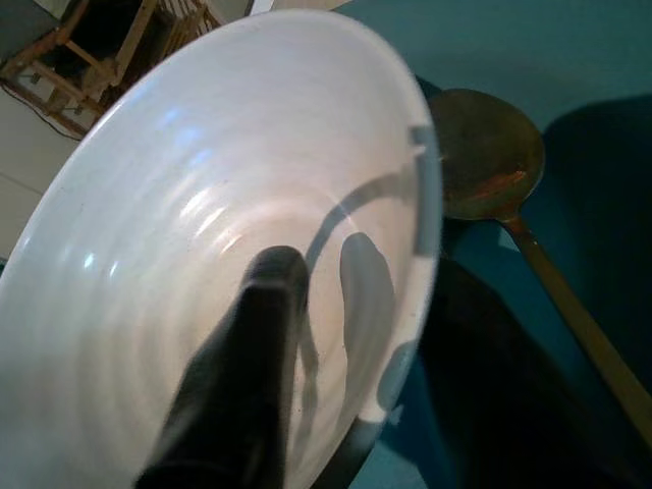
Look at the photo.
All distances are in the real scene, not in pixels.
The direct distance between the point at (472, 97) and the point at (136, 360) works out to 147 mm.
The direct distance between the point at (363, 459) and the point at (206, 232) works out to 126 mm.
The direct distance between the point at (468, 281) and the point at (176, 136) works out to 126 mm.
Of the point at (119, 193) and the point at (363, 459), nearest the camera position is the point at (363, 459).
